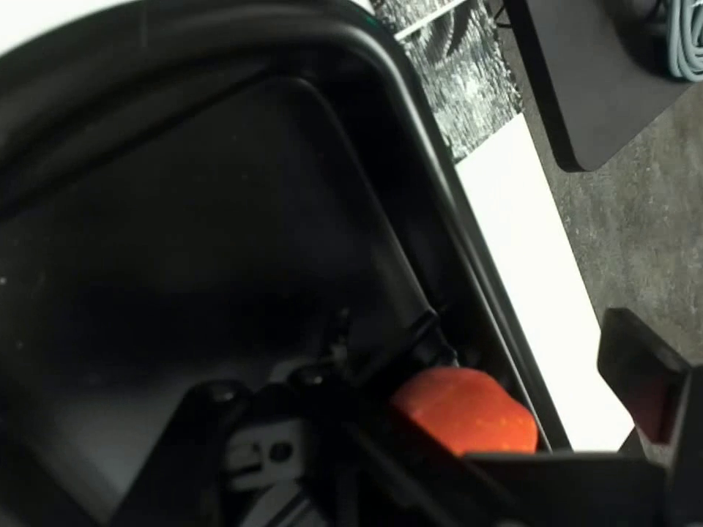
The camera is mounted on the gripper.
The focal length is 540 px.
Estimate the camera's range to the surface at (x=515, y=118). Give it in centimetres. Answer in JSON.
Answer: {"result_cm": 22.1}
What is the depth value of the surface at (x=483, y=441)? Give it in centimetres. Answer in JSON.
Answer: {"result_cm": 15.8}
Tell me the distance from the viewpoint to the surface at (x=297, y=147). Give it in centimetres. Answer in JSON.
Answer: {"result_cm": 16.9}
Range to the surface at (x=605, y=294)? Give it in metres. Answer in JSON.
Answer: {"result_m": 1.725}
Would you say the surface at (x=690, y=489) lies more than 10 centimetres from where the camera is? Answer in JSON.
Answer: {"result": false}
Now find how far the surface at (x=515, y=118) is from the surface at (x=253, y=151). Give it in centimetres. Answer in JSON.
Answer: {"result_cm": 11.8}
